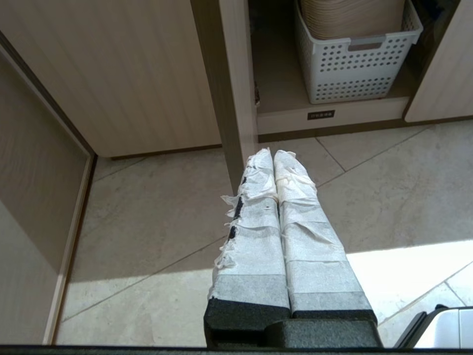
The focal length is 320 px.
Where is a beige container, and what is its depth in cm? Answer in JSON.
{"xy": [338, 18], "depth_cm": 69.0}
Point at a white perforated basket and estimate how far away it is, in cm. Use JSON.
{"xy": [349, 72], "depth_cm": 78.8}
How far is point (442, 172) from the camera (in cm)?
82.1
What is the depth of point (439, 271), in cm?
69.2
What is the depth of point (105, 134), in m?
0.810
